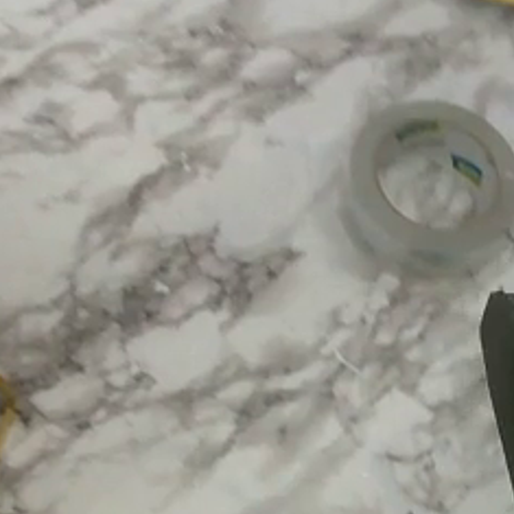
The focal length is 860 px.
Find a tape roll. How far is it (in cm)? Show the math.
Position in the image: (399, 130)
Edges: (417, 270), (450, 105)
Apparent span = √((450 − 417)² + (270 − 105)²) = 168 px
Physical span ≈ 10.8 cm
Depth = focal length × physical span / apparent span = 860 × 10.8 / 168 = 55.3 cm
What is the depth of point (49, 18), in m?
0.616
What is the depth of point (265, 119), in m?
0.591
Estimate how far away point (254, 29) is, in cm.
62.7
